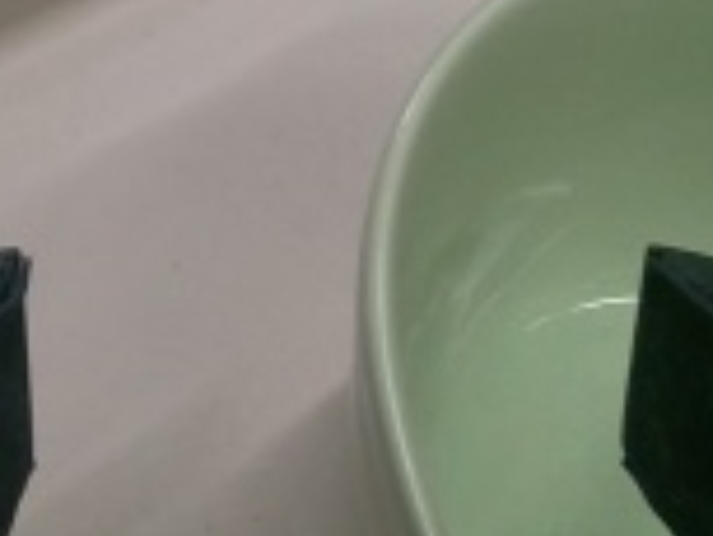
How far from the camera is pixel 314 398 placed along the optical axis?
0.154 metres

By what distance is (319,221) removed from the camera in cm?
17.0

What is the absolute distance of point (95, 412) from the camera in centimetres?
14.3

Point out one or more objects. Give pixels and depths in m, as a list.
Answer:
- beige tray [170, 123]: 0.172 m

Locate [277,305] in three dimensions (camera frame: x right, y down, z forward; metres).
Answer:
(-0.013, 0.006, 0.160)

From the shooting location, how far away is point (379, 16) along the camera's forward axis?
0.653 feet

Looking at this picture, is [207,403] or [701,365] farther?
[207,403]

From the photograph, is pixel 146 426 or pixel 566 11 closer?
pixel 566 11

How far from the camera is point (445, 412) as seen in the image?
0.514 ft

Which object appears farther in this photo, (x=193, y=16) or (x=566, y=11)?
(x=193, y=16)

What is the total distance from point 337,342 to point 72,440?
1.73 inches

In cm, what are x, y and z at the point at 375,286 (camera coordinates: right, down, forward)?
(0.1, 0.2, 9.0)

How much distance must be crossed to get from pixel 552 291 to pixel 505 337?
0.034 feet

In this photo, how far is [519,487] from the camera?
155 mm

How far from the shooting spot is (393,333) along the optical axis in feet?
0.286

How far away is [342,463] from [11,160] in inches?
2.83

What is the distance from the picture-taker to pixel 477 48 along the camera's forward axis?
0.110 meters

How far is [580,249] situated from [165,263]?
0.064 m
